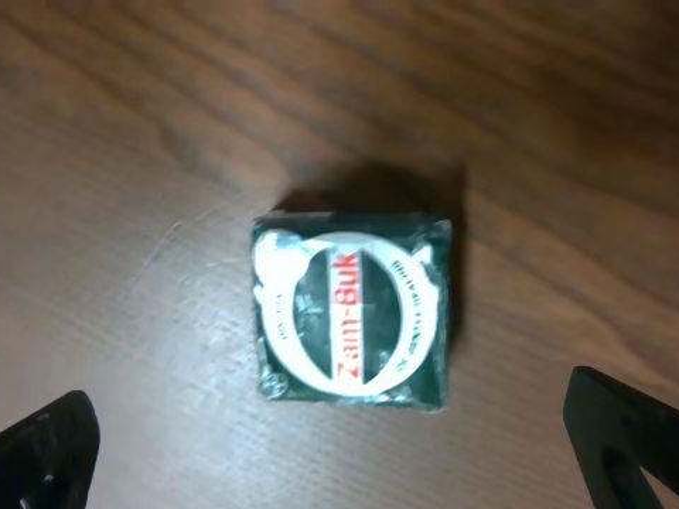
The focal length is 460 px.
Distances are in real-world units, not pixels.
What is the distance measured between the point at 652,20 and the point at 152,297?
0.197m

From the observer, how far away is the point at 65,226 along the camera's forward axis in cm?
17.9

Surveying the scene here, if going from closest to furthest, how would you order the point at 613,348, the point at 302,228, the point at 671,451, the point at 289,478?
the point at 671,451, the point at 302,228, the point at 613,348, the point at 289,478

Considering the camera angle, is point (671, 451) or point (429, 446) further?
point (429, 446)

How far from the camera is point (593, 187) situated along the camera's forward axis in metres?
0.155

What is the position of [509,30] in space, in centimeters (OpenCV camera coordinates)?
(5.4, -7.1, 14.7)

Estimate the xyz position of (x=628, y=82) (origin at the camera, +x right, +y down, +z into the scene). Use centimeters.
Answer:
(9.1, -5.4, 14.7)

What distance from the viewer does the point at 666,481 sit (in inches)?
2.79

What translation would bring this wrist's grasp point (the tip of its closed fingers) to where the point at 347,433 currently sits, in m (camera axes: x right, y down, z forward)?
(0.008, 0.038, 0.090)

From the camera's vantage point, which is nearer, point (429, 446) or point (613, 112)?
point (613, 112)

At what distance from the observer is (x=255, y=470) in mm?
194

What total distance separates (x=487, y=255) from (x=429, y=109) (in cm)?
5.4

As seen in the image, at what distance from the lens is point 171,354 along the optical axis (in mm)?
186

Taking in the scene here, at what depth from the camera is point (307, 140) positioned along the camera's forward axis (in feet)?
0.530

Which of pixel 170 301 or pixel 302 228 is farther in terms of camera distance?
pixel 170 301

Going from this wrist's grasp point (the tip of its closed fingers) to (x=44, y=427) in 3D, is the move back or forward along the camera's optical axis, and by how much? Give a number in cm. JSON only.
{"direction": "back", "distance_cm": 1.9}

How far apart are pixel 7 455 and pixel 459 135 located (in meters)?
0.145

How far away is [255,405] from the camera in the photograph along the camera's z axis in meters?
0.187

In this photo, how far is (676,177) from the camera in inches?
5.98

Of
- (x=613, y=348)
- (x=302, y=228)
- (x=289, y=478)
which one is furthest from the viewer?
(x=289, y=478)

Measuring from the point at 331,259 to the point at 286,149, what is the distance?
0.153ft

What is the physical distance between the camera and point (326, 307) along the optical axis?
14.9 cm

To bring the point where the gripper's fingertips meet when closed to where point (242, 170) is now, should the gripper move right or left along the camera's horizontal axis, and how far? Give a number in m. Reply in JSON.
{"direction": "left", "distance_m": 0.031}

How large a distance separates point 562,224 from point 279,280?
97mm

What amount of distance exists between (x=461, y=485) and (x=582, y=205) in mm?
117

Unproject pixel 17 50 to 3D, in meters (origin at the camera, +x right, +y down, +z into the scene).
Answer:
(-0.121, -0.077, 0.166)

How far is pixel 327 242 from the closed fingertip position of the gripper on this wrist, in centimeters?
6.1
